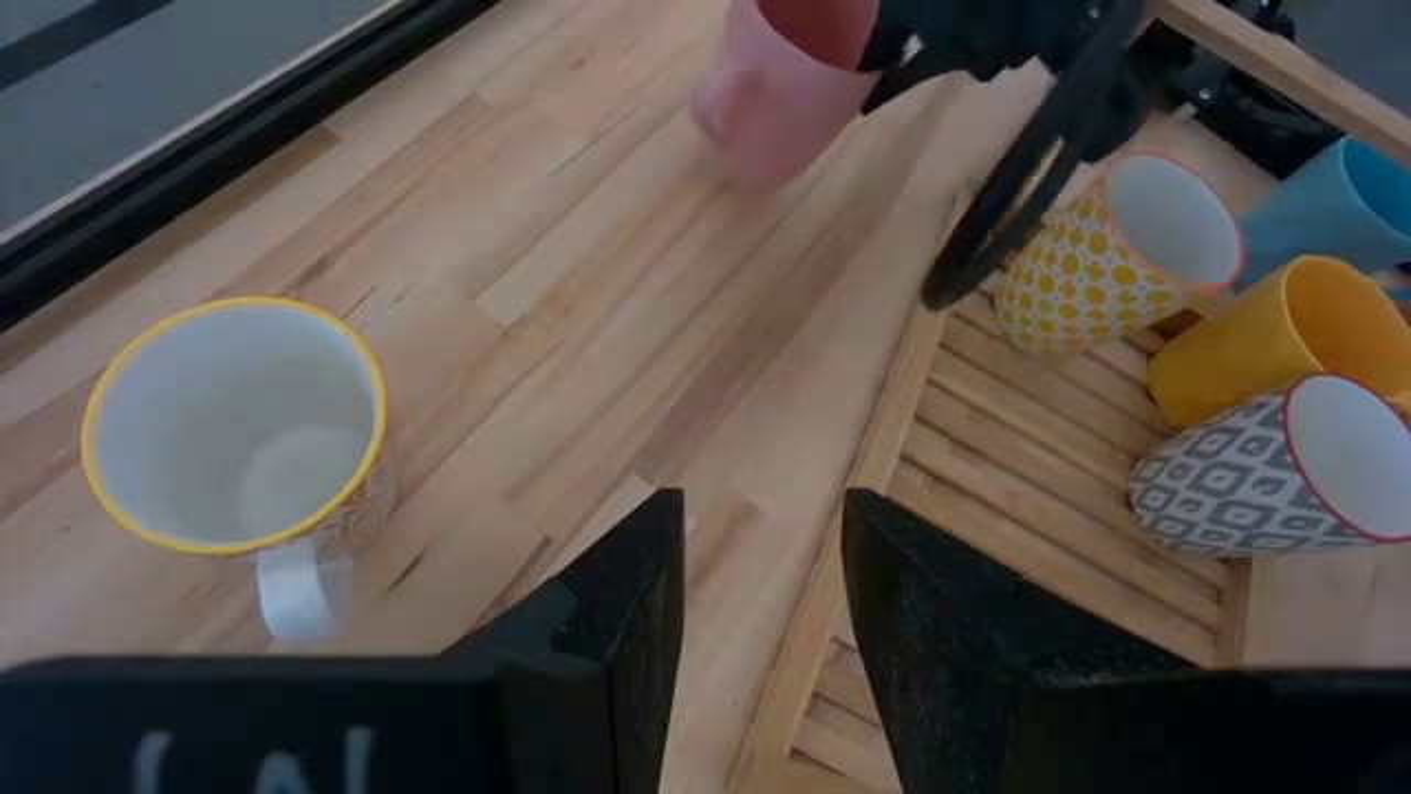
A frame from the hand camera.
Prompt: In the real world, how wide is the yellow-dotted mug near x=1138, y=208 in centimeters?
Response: 7.7

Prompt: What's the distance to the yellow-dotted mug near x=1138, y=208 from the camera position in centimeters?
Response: 38.6

